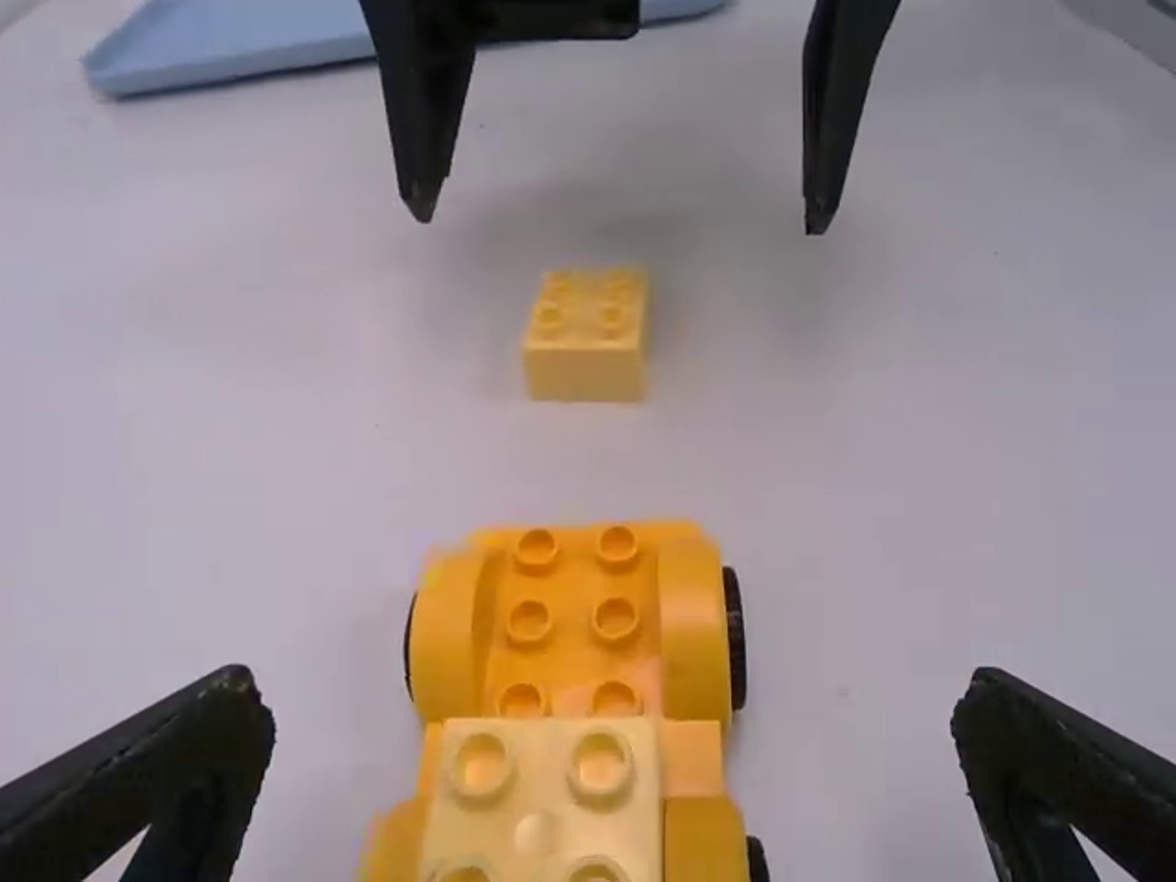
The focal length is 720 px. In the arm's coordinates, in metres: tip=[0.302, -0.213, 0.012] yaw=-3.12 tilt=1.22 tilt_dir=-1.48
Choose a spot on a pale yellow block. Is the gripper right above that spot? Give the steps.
Pale yellow block: at (539, 783)
Where the gripper would land: (623, 745)
Gap right in the picture ≈ -0.012 m
Gap up in the picture ≈ -0.005 m
Picture right, in the arm's axes = (cos(yaw), sin(yaw)) = (cos(-3.12), sin(-3.12)) = (-1.000, -0.022)
Picture up, in the arm's axes = (-sin(yaw), cos(yaw)) = (0.022, -1.000)
Move = gap right × picture right + gap up × picture up = -0.012 × (-1.000, -0.022) + (-0.005) × (0.022, -1.000) = (0.012, 0.005) m
New position = tip + move = (0.302, -0.213) + (0.012, 0.005) = (0.314, -0.208) m
Length of the move = √(0.012² + 0.005²) = 0.013 m
Lined up (within 0.02 m)? 0.013 < 0.02, so yes
